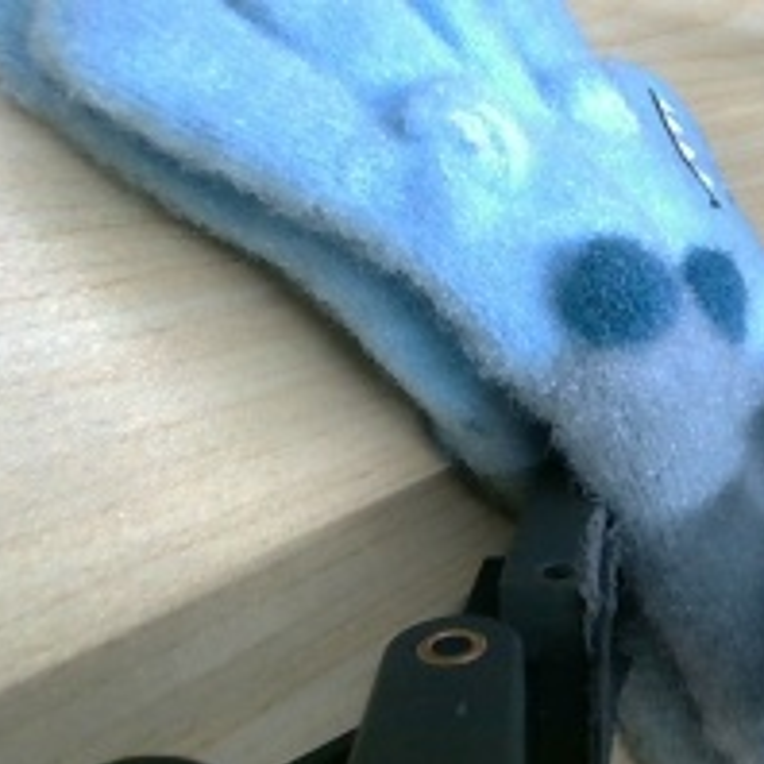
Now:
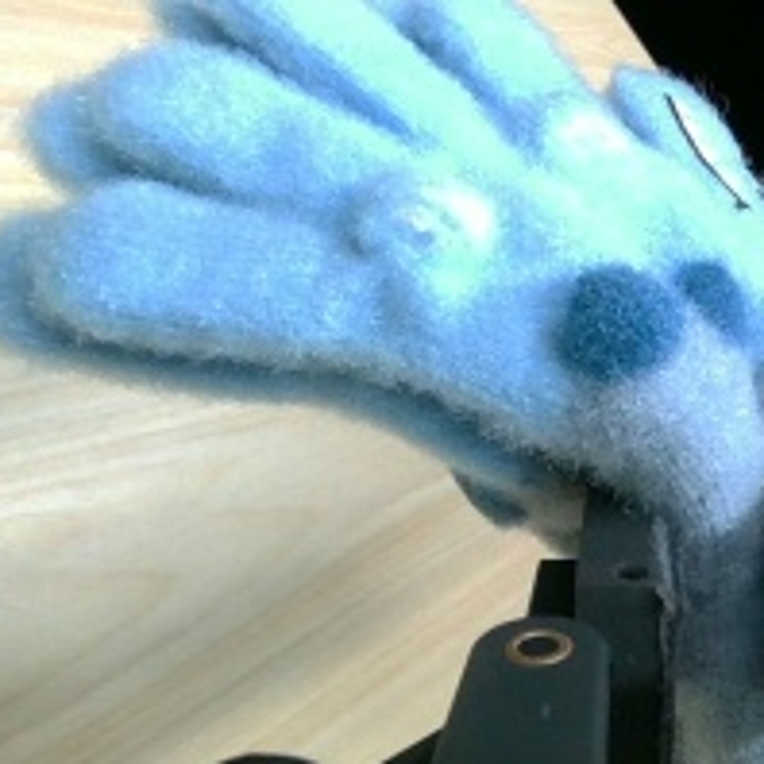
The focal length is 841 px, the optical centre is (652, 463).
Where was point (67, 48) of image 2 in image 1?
out of view
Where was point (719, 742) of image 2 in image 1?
moved
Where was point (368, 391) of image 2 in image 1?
moved
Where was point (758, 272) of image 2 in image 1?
moved
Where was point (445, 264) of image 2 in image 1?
moved
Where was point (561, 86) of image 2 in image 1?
moved
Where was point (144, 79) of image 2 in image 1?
out of view
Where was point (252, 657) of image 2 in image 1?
out of view
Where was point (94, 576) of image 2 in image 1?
out of view
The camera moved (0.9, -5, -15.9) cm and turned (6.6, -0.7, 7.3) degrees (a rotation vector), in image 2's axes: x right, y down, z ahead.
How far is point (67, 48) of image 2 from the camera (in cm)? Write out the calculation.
In image 1: out of view, so can't triangulate
Estimated depth ≈ 23.8 cm
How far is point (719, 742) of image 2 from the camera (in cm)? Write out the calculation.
In image 1: it moved, so can't triangulate
Estimated depth ≈ 9.3 cm
